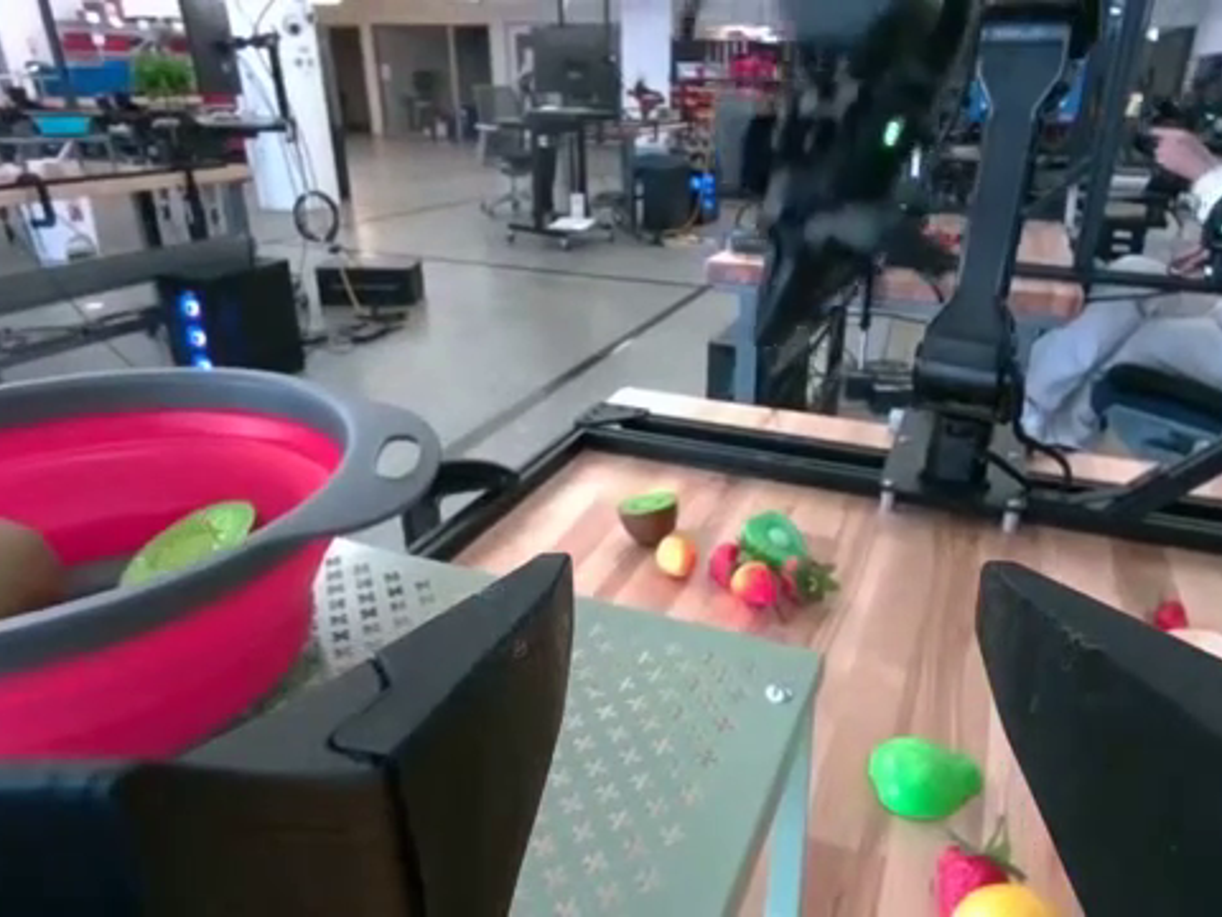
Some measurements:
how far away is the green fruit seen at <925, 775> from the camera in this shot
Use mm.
430 mm
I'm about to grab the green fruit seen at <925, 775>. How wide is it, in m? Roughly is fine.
0.04 m
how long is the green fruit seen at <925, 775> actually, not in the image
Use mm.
61 mm
